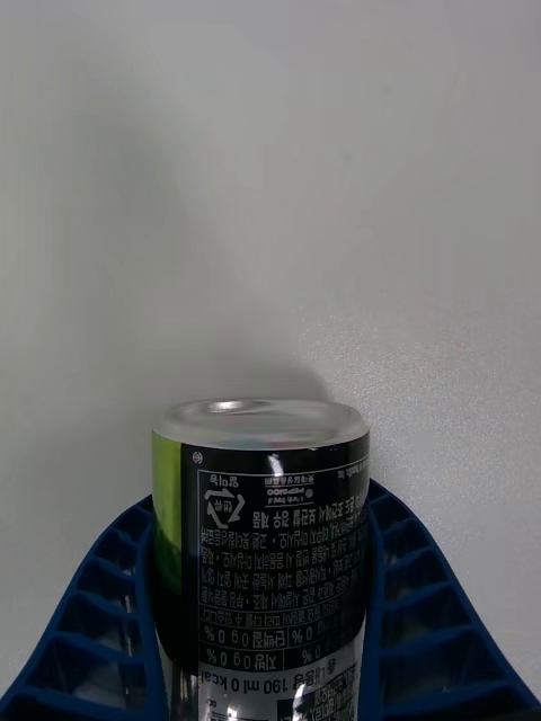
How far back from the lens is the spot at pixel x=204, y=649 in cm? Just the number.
9.5
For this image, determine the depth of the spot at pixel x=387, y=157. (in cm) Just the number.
13.1
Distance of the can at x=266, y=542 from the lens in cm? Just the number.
9.2
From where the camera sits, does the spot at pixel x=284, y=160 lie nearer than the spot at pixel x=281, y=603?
No.
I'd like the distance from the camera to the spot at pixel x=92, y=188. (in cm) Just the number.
13.7
